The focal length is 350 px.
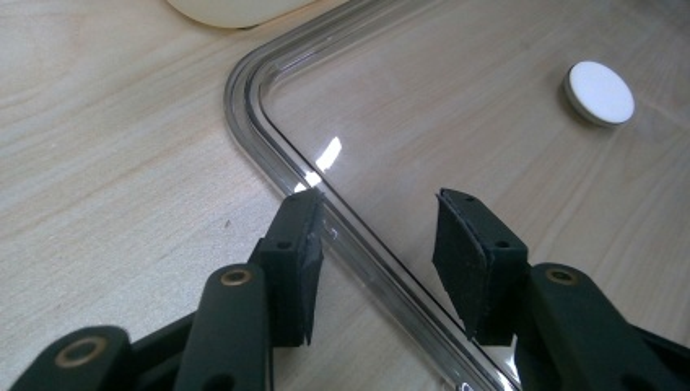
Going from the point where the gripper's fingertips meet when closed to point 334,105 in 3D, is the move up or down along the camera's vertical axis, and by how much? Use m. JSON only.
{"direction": "up", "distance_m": 0.043}

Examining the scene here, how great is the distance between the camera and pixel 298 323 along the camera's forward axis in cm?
7.2

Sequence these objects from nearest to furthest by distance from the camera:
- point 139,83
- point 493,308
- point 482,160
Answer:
point 493,308, point 139,83, point 482,160

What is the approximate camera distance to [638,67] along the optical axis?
0.208 metres

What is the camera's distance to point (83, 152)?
106 millimetres

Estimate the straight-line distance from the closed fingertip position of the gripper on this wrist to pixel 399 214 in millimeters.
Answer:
16

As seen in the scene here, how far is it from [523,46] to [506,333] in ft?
0.549

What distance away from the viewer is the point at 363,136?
135mm

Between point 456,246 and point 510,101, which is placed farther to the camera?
point 510,101

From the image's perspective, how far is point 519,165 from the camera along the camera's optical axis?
151 millimetres

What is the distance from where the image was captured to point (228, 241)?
0.107m

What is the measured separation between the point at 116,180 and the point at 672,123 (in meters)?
0.268

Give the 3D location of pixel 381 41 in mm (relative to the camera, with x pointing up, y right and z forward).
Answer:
(69, 16, 159)

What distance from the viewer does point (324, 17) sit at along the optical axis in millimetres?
155

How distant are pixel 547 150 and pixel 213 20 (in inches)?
5.89

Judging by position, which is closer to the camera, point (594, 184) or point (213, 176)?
point (213, 176)

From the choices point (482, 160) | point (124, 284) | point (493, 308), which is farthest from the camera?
point (482, 160)

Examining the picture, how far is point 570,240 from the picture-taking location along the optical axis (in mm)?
142

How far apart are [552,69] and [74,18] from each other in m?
0.213

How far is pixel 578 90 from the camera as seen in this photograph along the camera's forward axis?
0.172m

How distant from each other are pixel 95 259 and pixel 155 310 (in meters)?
0.022

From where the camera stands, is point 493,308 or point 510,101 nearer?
point 493,308

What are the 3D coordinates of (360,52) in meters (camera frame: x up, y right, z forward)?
(0.062, 0.007, 0.152)

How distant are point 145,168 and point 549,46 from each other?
207 mm

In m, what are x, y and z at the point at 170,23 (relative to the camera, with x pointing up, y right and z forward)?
(0.065, -0.066, 0.132)

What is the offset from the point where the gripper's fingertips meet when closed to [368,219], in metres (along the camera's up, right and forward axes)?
(-0.001, -0.002, 0.008)

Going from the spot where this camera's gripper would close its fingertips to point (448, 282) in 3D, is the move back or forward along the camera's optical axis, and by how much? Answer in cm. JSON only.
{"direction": "back", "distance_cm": 2.4}
